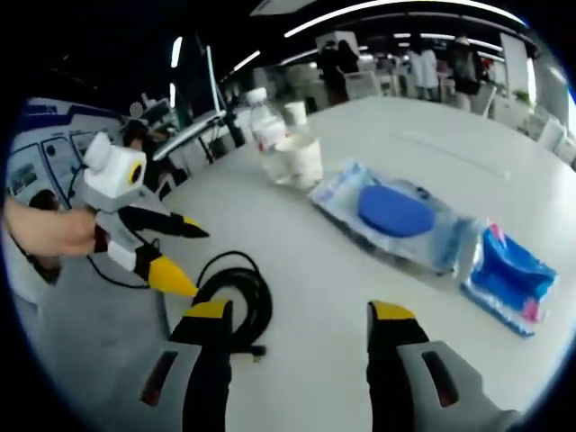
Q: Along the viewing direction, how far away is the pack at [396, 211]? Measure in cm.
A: 21.0 centimetres
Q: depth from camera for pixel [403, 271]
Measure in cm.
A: 16.5 centimetres
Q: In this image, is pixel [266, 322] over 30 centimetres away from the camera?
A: no
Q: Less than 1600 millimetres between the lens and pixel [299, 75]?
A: no
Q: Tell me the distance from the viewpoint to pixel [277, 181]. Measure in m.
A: 0.353 metres
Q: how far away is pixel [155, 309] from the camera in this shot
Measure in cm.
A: 20.6 centimetres
